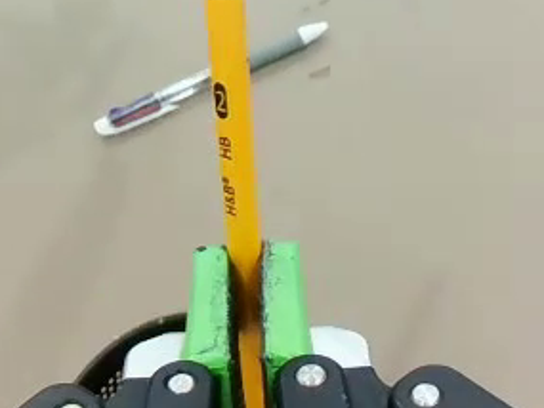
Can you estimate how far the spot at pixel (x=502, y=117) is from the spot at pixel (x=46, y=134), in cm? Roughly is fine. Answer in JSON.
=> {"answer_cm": 26}
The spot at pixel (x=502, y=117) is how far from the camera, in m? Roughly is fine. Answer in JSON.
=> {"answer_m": 0.31}
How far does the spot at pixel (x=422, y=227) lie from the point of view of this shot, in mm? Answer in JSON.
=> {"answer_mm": 294}
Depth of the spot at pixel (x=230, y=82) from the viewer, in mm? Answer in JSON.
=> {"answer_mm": 119}
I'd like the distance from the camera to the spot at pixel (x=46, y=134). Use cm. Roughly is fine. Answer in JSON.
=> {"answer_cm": 40}
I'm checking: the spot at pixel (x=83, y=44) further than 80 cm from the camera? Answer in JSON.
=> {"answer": false}
